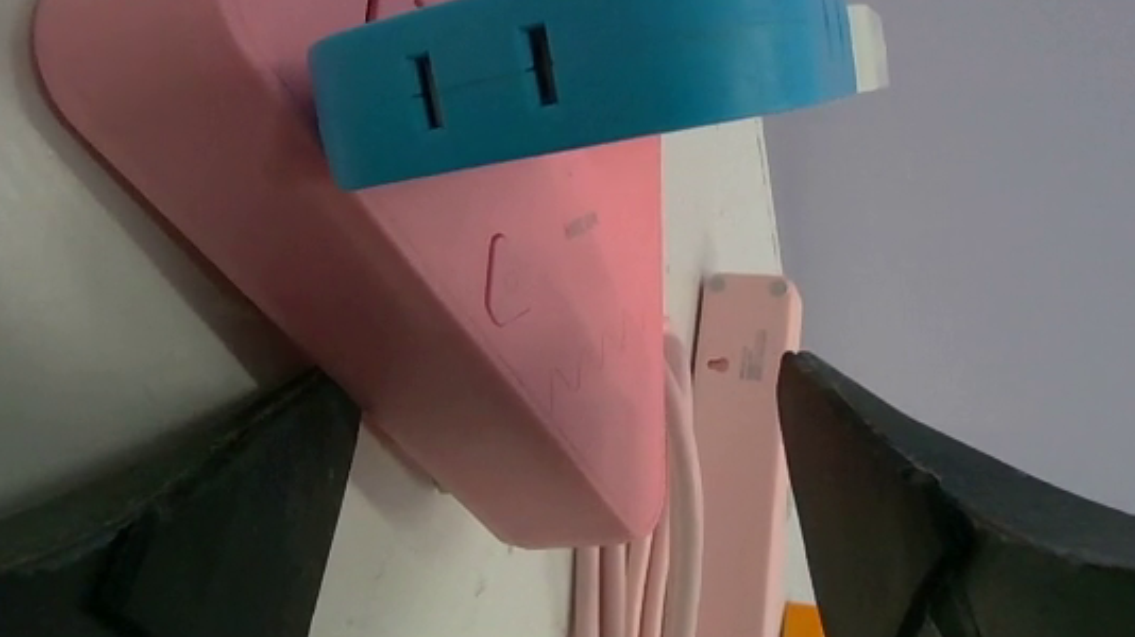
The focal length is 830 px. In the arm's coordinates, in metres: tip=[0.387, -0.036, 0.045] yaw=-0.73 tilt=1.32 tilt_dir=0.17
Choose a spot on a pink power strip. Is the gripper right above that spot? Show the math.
Pink power strip: at (481, 306)
Going straight down, the gripper lands at: (569, 370)
Gap right in the image ≈ -0.031 m
Gap up in the image ≈ 0.014 m
Image right, in the arm's axes = (cos(yaw), sin(yaw)) = (cos(-0.73), sin(-0.73)) = (0.745, -0.667)
Image up, in the arm's axes = (-sin(yaw), cos(yaw)) = (0.667, 0.745)
Move = gap right × image right + gap up × image up = -0.031 × (0.745, -0.667) + 0.014 × (0.667, 0.745) = (-0.014, 0.031) m
Target = tip + move = (0.387, -0.036) + (-0.014, 0.031) = (0.373, -0.005) m
Length of the move = √((-0.014)² + 0.031²) = 0.034 m
Lined up (within 0.02 m)? 0.034 ≥ 0.02, so no
